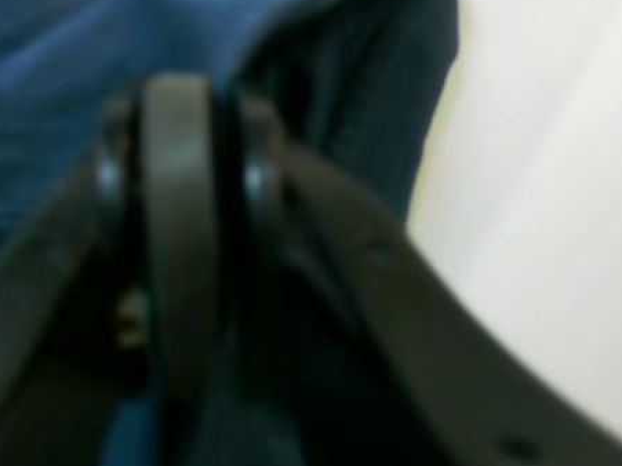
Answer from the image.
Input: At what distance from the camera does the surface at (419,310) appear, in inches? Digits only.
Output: 2.9
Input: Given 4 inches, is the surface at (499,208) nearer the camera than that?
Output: no
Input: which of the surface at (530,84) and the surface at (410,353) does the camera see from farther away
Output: surface at (530,84)
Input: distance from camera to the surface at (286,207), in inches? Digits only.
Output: 3.7
